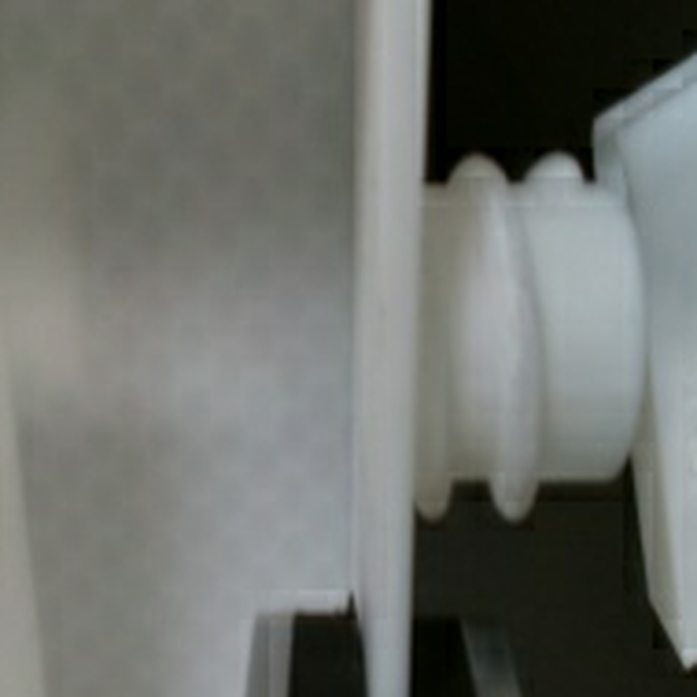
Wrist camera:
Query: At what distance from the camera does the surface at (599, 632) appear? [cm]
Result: 11.5 centimetres.
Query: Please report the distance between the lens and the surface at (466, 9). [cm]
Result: 9.2 centimetres.
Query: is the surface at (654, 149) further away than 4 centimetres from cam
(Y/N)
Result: Y.
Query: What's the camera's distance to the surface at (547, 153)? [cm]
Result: 9.7 centimetres.
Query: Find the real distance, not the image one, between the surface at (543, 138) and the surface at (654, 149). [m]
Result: 0.017 metres.
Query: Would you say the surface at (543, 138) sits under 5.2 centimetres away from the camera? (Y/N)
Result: N.
